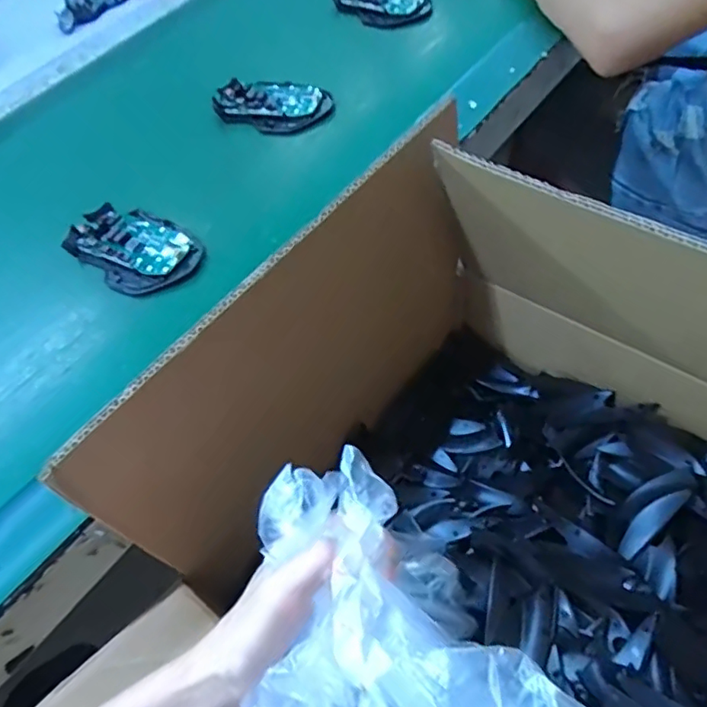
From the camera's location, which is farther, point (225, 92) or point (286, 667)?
point (225, 92)

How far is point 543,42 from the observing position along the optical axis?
1.766 feet

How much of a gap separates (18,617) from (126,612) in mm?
84

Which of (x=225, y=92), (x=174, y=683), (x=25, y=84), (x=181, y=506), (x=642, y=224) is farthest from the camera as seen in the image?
(x=25, y=84)

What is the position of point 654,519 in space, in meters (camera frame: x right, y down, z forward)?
(0.233, 0.128, 0.432)

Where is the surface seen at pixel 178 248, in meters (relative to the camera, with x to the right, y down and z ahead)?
(-0.137, -0.082, 0.439)

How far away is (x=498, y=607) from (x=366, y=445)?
16.7 centimetres

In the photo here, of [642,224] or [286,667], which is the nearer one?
[286,667]

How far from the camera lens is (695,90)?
2.277ft

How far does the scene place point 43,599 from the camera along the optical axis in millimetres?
324

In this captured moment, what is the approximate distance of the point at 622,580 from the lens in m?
0.416

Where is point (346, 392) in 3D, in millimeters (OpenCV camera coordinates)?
(-6, 34, 478)

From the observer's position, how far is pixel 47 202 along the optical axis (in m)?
0.668

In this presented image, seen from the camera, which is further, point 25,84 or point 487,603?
point 25,84

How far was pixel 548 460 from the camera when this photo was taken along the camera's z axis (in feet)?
1.666

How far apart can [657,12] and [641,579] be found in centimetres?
45.7

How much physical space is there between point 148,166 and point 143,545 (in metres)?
0.577

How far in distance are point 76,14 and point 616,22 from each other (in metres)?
0.609

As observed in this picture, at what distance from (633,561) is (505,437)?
0.144m

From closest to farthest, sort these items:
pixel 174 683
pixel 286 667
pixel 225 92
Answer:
pixel 286 667, pixel 174 683, pixel 225 92

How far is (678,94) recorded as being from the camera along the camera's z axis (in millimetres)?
699

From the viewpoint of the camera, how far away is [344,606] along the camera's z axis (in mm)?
245

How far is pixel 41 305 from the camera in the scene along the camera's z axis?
614mm
